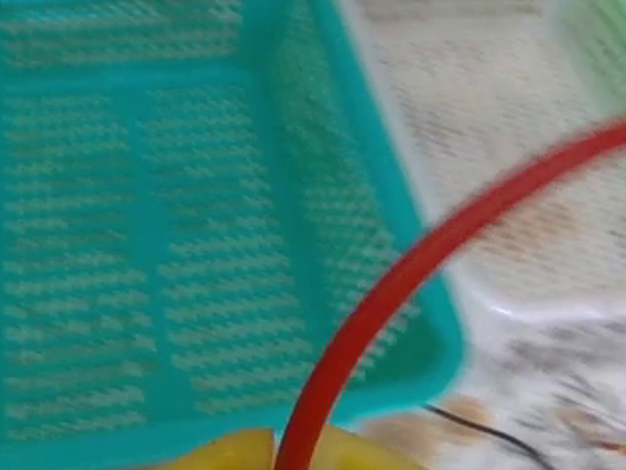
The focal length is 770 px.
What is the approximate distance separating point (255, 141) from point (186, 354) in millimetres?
169

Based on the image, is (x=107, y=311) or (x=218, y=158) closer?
(x=107, y=311)

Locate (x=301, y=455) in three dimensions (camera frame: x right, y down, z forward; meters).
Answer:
(-0.001, 0.023, 0.082)

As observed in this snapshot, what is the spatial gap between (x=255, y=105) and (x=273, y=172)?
6.3 centimetres

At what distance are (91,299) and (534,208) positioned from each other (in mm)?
303

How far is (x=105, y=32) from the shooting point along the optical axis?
537 millimetres

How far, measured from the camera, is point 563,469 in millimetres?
441

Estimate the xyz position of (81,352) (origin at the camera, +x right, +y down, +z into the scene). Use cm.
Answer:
(-13.0, 6.6, 43.1)

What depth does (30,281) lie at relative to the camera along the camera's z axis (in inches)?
17.72

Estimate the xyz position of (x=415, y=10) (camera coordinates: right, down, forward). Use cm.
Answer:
(8.3, -18.3, 62.3)

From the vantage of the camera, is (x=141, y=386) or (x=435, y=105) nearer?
(x=141, y=386)

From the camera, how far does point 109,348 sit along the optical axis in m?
0.435

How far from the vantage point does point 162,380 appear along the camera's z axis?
430mm

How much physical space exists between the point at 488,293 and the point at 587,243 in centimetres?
19.1

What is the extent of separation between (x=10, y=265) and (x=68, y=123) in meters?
0.119

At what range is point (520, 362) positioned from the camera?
0.476 metres

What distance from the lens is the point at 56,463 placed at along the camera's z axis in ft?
0.976

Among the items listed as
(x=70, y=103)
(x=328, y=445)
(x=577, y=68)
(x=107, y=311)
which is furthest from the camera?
(x=577, y=68)

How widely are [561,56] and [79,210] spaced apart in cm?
41.0

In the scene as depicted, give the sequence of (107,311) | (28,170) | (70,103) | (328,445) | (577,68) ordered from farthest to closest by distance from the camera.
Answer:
1. (577,68)
2. (70,103)
3. (28,170)
4. (107,311)
5. (328,445)

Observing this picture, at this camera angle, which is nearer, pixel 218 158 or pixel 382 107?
pixel 382 107

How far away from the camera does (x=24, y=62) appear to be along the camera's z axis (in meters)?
0.530

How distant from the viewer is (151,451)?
1.000ft
